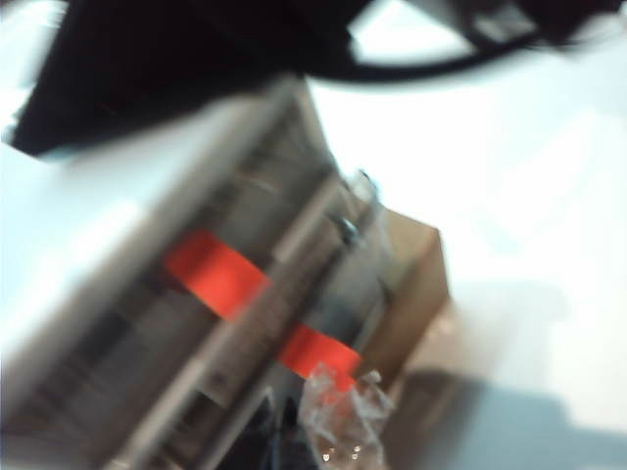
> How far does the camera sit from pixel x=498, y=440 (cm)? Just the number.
26.2
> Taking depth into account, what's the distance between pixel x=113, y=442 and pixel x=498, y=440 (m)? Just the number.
0.222
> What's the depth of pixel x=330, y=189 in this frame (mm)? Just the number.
156
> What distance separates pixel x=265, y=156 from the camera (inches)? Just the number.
5.1
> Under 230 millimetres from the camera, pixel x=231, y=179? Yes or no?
Yes
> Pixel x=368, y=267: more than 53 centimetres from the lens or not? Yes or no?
No
